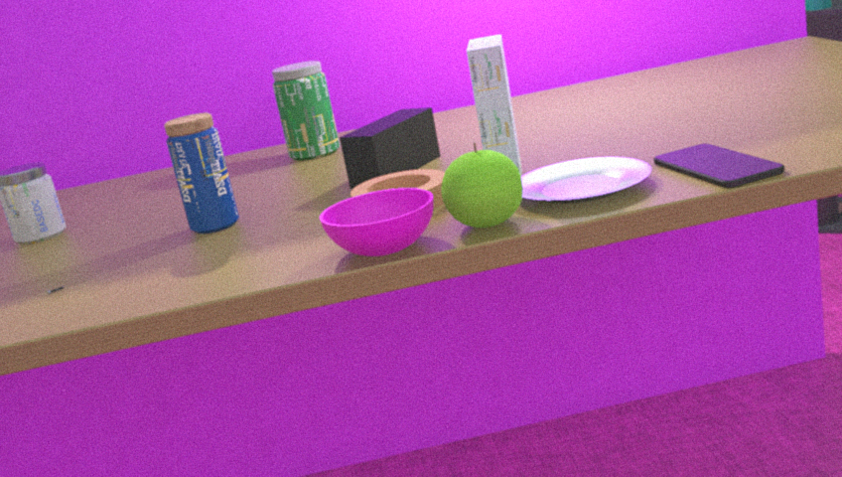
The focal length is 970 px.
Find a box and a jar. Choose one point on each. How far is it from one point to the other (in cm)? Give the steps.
Box: pixel (492, 96), depth ≈ 109.0 cm
Jar: pixel (305, 110), depth ≈ 143.9 cm
Offset across the image ≈ 25.4 cm
Depth offset = 143.9 − 109.0 = 34.9 cm
Straight-line distance = √(offset across the image² + depth offset²) = √(25.4² + 34.9²) = 43.2 cm
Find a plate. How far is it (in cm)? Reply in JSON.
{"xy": [583, 179], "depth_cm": 109.0}
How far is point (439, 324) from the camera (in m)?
1.789
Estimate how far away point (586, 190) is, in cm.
104.8
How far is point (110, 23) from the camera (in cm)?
156.8
